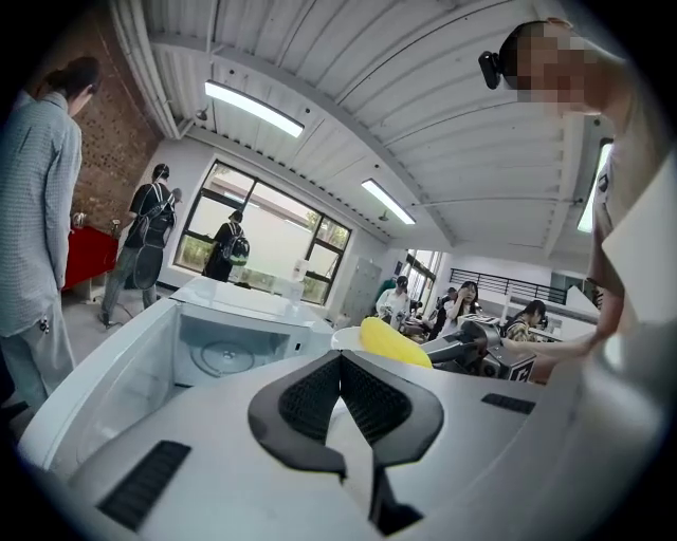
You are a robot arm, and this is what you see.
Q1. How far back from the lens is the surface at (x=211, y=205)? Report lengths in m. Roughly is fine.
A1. Approximately 2.52 m.

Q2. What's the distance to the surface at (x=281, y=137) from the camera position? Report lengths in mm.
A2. About 1953 mm.

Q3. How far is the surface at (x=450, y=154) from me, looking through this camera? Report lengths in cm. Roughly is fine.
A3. The camera is 135 cm from the surface at (x=450, y=154).

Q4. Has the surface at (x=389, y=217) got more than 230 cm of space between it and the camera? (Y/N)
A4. Y

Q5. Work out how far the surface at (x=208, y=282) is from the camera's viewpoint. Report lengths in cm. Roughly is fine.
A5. The camera is 45 cm from the surface at (x=208, y=282).

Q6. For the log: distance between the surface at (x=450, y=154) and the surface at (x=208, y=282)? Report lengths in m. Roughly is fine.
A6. Close to 2.36 m.

